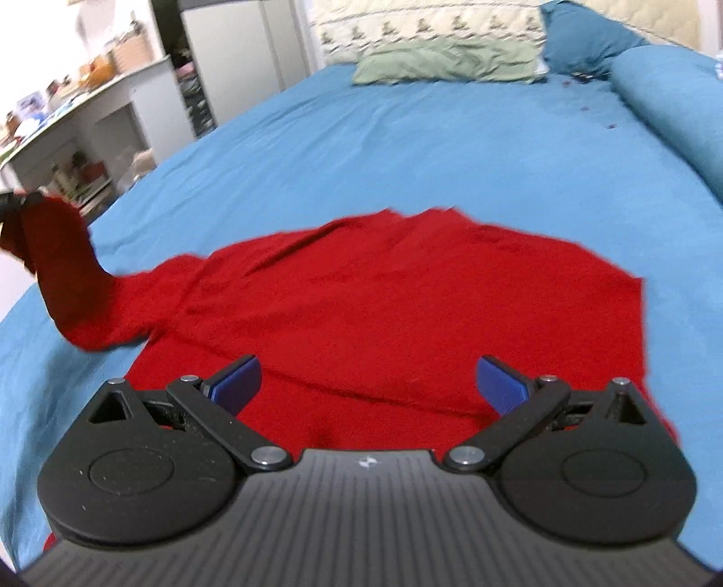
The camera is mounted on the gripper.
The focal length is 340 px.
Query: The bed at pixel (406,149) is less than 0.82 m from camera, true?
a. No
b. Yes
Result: b
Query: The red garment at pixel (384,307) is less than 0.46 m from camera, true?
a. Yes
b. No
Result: a
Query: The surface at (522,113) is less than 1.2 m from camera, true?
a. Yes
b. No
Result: a
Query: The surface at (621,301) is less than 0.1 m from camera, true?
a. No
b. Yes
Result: a
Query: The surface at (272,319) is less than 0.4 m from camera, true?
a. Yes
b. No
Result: a
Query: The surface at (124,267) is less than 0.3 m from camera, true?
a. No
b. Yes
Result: a
